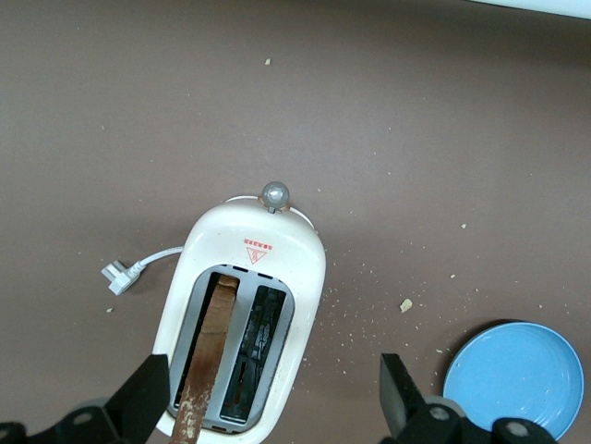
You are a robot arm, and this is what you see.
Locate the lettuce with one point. I can't see the lettuce here.
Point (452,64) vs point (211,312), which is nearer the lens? That's point (211,312).
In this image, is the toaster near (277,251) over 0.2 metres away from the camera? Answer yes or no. yes
